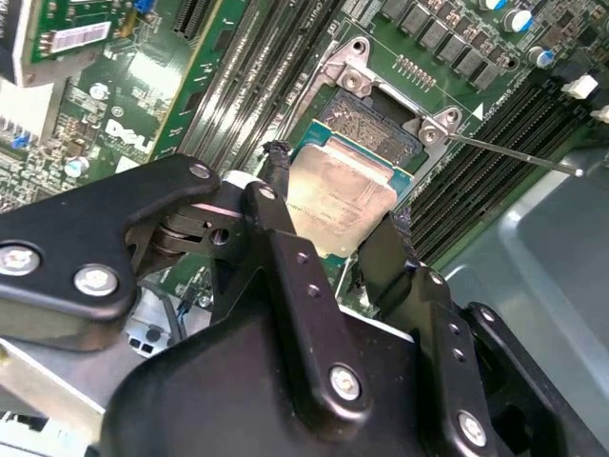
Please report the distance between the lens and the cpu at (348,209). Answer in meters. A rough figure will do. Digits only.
0.15

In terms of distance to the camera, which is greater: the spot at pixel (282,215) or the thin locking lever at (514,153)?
thin locking lever at (514,153)

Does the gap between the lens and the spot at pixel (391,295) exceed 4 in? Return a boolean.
True

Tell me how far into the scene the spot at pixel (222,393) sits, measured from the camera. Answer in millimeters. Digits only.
57

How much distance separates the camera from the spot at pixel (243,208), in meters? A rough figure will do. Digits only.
0.11

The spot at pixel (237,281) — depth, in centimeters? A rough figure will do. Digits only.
10

